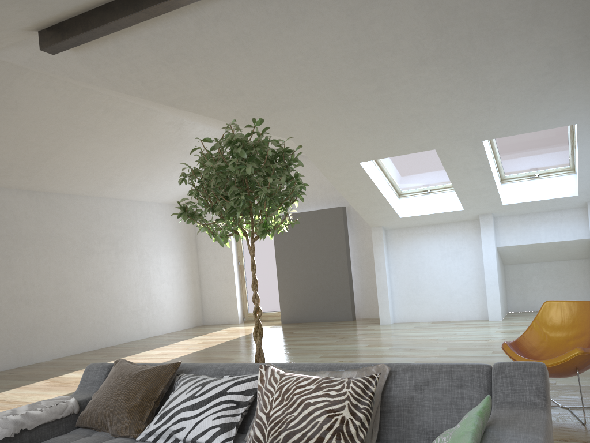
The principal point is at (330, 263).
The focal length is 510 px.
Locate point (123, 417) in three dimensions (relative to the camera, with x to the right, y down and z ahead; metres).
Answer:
(-1.00, 0.74, 2.48)

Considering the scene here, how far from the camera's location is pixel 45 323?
27.3 feet

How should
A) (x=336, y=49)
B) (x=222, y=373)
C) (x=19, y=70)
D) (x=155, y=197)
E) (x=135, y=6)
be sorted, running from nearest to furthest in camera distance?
(x=222, y=373), (x=135, y=6), (x=336, y=49), (x=19, y=70), (x=155, y=197)

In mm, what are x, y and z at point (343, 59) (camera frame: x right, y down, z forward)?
(128, -2049, 5136)

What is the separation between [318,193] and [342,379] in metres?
8.75

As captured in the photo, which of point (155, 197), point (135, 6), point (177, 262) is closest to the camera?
point (135, 6)

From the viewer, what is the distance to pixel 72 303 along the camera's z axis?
28.9ft

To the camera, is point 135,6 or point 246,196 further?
point 135,6

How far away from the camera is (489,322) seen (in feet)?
26.4

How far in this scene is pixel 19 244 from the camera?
26.3 feet

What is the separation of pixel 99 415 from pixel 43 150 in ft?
20.3

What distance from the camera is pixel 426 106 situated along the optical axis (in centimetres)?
574

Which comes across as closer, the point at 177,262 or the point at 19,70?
the point at 19,70

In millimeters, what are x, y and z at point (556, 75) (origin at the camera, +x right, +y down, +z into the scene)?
(2271, -1895, 5140)

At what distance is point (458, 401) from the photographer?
2.05 m

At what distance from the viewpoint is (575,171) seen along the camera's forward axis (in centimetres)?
738

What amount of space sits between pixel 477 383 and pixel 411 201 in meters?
6.63

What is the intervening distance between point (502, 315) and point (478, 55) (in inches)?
181

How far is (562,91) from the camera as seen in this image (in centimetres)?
536

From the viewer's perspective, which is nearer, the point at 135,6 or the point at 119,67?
the point at 135,6

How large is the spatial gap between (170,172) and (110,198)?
4.05 feet

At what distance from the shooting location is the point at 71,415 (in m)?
2.69

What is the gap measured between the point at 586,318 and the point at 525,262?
17.7ft
